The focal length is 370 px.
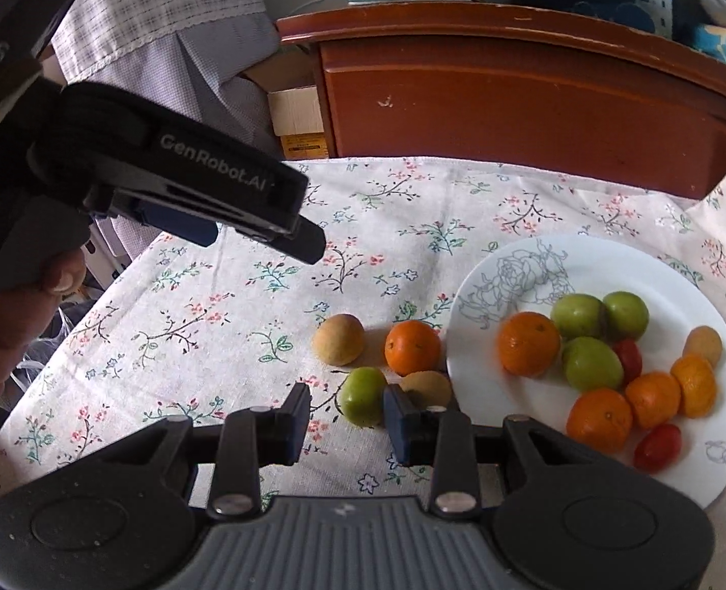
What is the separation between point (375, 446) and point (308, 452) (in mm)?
33

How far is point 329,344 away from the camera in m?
0.198

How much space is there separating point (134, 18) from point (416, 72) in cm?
41.4

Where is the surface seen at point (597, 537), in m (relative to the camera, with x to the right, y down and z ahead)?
(0.038, 0.038, 0.042)

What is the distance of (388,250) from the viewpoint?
27.6cm

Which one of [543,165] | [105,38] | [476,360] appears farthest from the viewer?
[105,38]

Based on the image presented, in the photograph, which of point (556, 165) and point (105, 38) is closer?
point (556, 165)

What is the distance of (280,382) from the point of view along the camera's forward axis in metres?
0.206

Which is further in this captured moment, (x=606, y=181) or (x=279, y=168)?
(x=606, y=181)

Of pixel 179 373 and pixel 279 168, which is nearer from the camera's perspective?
pixel 279 168

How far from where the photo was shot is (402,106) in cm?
32.9

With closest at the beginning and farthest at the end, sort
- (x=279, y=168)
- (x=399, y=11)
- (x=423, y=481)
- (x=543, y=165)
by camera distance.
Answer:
(x=279, y=168)
(x=423, y=481)
(x=399, y=11)
(x=543, y=165)

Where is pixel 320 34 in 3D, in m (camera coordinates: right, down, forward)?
(-0.035, -0.239, 0.286)

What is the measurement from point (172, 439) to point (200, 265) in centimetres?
24.9

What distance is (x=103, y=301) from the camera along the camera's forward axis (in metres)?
0.271

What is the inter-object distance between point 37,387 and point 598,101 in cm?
51.8

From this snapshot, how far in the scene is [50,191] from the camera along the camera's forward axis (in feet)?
0.298

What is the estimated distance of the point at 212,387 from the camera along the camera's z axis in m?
0.205

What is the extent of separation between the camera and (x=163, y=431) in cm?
7.6

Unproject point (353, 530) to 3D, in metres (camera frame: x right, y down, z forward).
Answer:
(-0.001, 0.036, 0.050)

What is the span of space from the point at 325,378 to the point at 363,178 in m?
0.223

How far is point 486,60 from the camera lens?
26.7 cm

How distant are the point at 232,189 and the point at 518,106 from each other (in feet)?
0.955
